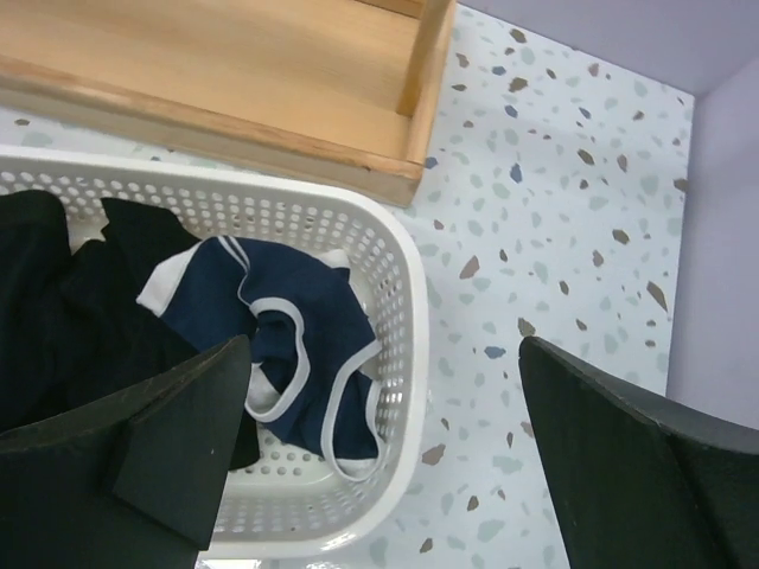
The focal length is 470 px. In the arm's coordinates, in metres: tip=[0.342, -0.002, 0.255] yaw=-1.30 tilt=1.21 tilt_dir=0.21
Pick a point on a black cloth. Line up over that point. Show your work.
Black cloth: at (59, 308)
Where the gripper would land: (343, 403)
Error right in the picture ≈ -0.174 m
Error up in the picture ≈ 0.047 m
Picture right, in the arm's axes = (cos(yaw), sin(yaw)) = (cos(-1.30), sin(-1.30)) = (0.267, -0.964)
Picture up, in the arm's axes = (-sin(yaw), cos(yaw)) = (0.964, 0.267)
Move = error right × picture right + error up × picture up = -0.174 × (0.267, -0.964) + 0.047 × (0.964, 0.267) = (-0.001, 0.180) m
Goal = tip + move = (0.342, -0.002) + (-0.001, 0.180) = (0.341, 0.178) m
Distance to move = √((-0.001)² + 0.180²) = 0.180 m
Lined up to begin with (within 0.02 m)? 0.180 ≥ 0.02, so no
